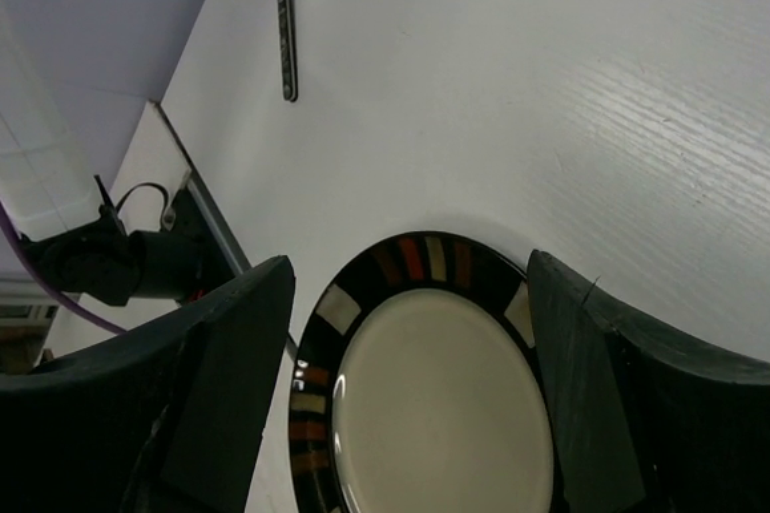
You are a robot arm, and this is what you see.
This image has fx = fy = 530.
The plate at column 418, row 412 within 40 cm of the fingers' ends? Yes
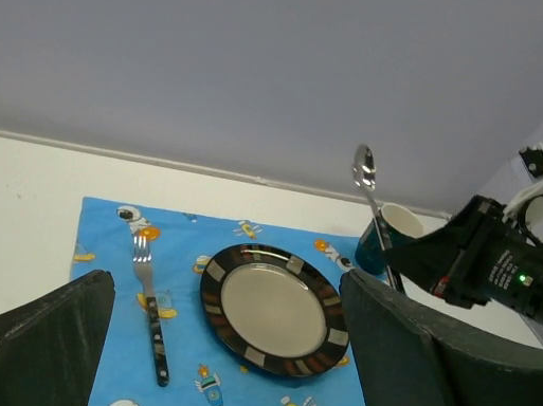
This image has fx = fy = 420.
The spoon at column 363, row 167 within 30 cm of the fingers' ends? No
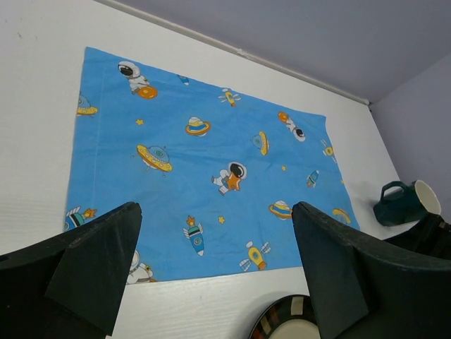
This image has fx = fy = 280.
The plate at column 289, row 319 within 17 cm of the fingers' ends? No
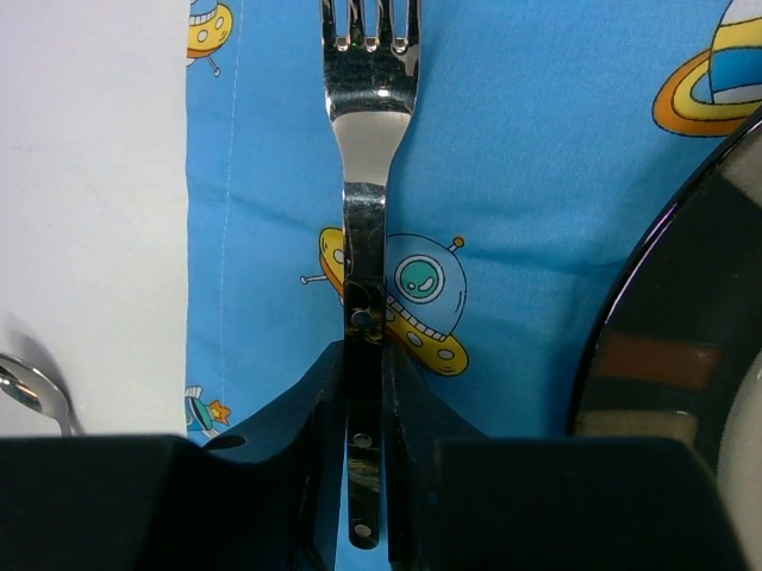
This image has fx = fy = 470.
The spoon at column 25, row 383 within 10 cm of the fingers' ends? No
